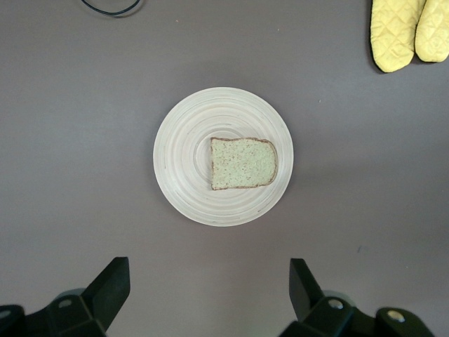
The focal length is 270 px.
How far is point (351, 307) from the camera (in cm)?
10.4
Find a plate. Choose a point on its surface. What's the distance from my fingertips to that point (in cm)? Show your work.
Where the fingertips would meet: at (209, 274), depth ~ 16.4 cm
Plate: at (222, 112), depth ~ 59.3 cm
Ahead = object depth - fingertip depth = 59.3 - 16.4 = 42.9 cm
Right of the fingertips ~ 0.0 cm
Down from the fingertips ~ -19.0 cm
Total distance = sqrt(ahead**2 + right**2 + down**2) = sqrt(42.9**2 + 0.0**2 + (-19.0)**2) = 46.9 cm
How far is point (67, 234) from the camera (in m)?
0.630
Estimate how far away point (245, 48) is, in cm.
59.6
